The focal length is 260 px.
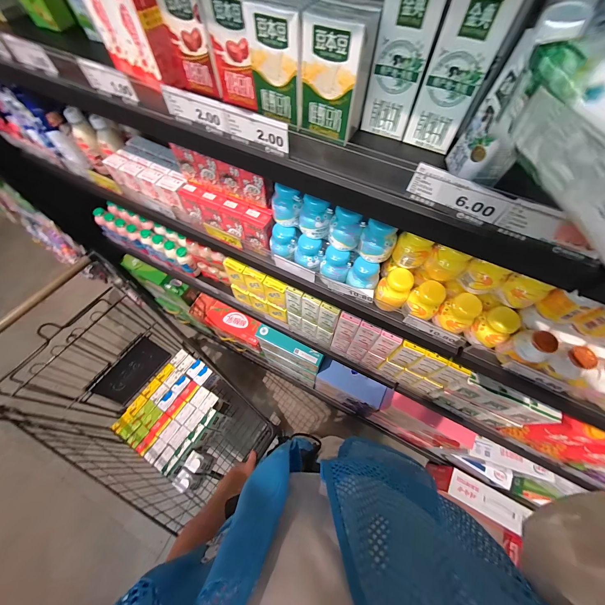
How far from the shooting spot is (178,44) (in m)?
0.34

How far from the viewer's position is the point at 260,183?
44.9 cm

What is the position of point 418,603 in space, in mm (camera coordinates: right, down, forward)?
(80, 208, 179)

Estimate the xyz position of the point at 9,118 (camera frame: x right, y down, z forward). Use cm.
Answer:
(-73.8, -46.3, 65.1)

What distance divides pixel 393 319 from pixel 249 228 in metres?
0.33

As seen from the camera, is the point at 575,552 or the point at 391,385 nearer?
the point at 575,552

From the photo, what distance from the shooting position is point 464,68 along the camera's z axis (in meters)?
0.25

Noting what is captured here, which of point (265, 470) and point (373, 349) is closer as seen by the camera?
point (265, 470)

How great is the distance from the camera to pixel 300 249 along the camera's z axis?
493 mm

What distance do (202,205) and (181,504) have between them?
0.80 metres

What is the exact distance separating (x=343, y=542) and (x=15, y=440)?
1.89 m

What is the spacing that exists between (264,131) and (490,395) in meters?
0.67

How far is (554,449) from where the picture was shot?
637mm

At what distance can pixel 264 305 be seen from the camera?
80.9 cm

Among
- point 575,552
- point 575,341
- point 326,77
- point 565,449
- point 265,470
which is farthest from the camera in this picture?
point 565,449

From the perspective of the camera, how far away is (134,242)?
92.9 cm

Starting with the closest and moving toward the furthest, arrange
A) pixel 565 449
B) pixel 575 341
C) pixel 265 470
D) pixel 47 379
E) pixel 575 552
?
pixel 575 552 → pixel 265 470 → pixel 575 341 → pixel 565 449 → pixel 47 379

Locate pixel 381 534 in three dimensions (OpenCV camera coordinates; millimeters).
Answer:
(76, 223, 249)

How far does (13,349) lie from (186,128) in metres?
1.01

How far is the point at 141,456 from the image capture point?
83.3 centimetres

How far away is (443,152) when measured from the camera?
31.2 cm

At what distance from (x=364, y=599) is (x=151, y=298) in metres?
1.44

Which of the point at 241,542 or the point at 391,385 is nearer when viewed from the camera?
the point at 241,542
